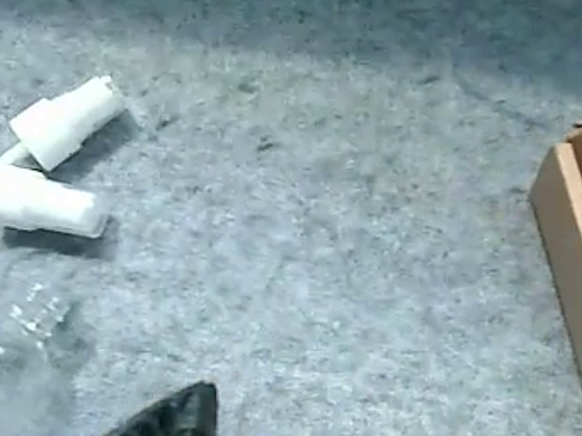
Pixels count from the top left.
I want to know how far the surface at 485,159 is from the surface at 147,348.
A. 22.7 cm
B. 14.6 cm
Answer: B
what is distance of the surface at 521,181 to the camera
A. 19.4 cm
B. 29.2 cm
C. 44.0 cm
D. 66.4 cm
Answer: B
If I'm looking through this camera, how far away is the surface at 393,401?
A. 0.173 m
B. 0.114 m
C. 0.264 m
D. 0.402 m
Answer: C
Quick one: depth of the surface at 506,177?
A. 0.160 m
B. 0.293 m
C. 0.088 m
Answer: B
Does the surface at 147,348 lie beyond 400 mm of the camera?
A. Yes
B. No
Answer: B
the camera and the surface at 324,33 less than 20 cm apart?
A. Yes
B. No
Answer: B
